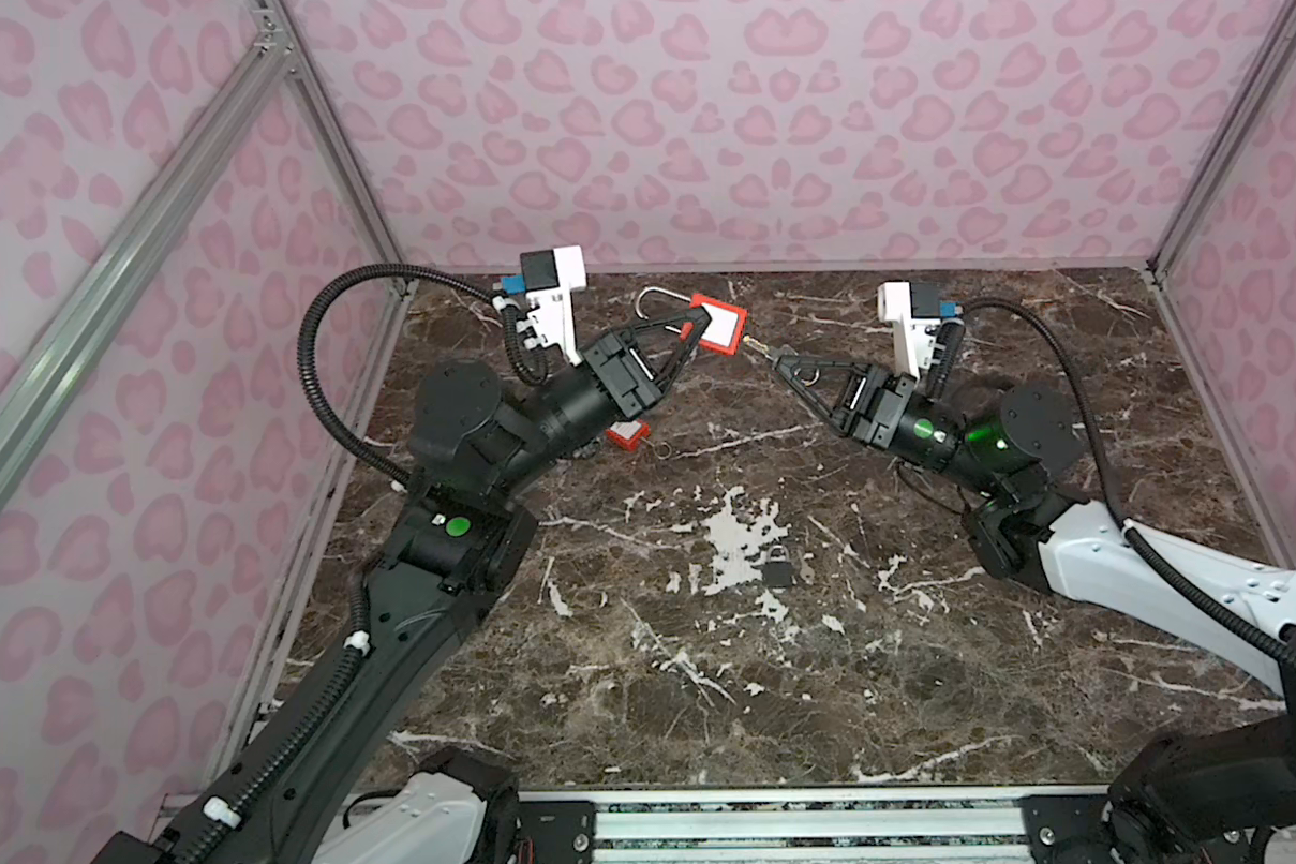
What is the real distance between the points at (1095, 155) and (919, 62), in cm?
30.4
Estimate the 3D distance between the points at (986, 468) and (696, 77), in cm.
64.7
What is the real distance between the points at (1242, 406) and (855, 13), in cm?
74.8
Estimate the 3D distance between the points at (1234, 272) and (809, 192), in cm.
59.9
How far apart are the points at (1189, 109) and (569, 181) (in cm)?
84.8
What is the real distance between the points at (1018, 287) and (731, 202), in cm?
45.0
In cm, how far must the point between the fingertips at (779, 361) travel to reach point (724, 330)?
6.3
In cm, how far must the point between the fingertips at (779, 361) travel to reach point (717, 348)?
6.5
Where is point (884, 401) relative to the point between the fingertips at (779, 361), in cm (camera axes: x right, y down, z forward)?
7.9, 2.9, -4.9
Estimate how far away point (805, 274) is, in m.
1.228
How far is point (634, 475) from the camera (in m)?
1.006
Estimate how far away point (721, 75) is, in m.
1.030
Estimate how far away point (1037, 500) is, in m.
0.625
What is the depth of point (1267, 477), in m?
1.044
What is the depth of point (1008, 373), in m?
1.102
